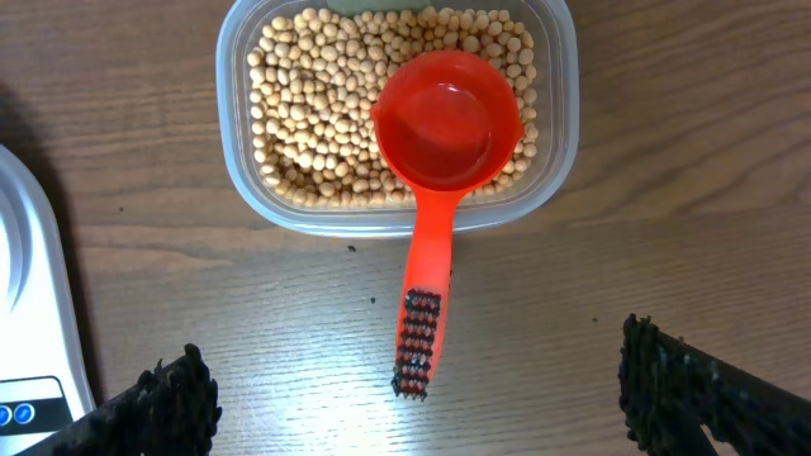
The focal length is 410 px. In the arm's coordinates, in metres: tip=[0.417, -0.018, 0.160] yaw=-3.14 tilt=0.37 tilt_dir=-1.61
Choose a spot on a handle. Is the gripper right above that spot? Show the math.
Handle: at (426, 279)
Where the gripper would land: (398, 291)
Gap right in the picture ≈ 0.012 m
Gap up in the picture ≈ 0.006 m
Picture right, in the arm's axes = (cos(yaw), sin(yaw)) = (cos(-3.14), sin(-3.14)) = (-1.000, -0.002)
Picture up, in the arm's axes = (-sin(yaw), cos(yaw)) = (0.002, -1.000)
Move = gap right · picture right + gap up · picture up = 0.012 · (-1.000, -0.002) + 0.006 · (0.002, -1.000) = (-0.012, -0.006) m
Target = tip + move = (0.417, -0.018) + (-0.012, -0.006) = (0.405, -0.024) m
Distance to move = √((-0.012)² + (-0.006)²) = 0.013 m
Lined up (within 0.02 m)? 0.013 < 0.02, so yes
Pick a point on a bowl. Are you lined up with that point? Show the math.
Bowl: at (485, 210)
Where the gripper would land: (398, 291)
Gap right in the picture ≈ 0.041 m
Gap up in the picture ≈ 0.037 m
Picture right, in the arm's axes = (cos(yaw), sin(yaw)) = (cos(-3.14), sin(-3.14)) = (-1.000, -0.002)
Picture up, in the arm's axes = (-sin(yaw), cos(yaw)) = (0.002, -1.000)
Move = gap right · picture right + gap up · picture up = 0.041 · (-1.000, -0.002) + 0.037 · (0.002, -1.000) = (-0.041, -0.037) m
Target = tip + move = (0.417, -0.018) + (-0.041, -0.037) = (0.376, -0.055) m
Distance to move = √((-0.041)² + (-0.037)²) = 0.055 m
Lined up (within 0.02 m)? 0.055 ≥ 0.02, so no
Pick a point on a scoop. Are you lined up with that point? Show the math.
Scoop: at (449, 131)
Where the gripper would land: (398, 291)
Gap right in the picture ≈ 0.023 m
Gap up in the picture ≈ 0.074 m
Picture right, in the arm's axes = (cos(yaw), sin(yaw)) = (cos(-3.14), sin(-3.14)) = (-1.000, -0.002)
Picture up, in the arm's axes = (-sin(yaw), cos(yaw)) = (0.002, -1.000)
Move = gap right · picture right + gap up · picture up = 0.023 · (-1.000, -0.002) + 0.074 · (0.002, -1.000) = (-0.023, -0.074) m
Target = tip + move = (0.417, -0.018) + (-0.023, -0.074) = (0.394, -0.092) m
Distance to move = √((-0.023)² + (-0.074)²) = 0.077 m
Lined up (within 0.02 m)? 0.077 ≥ 0.02, so no
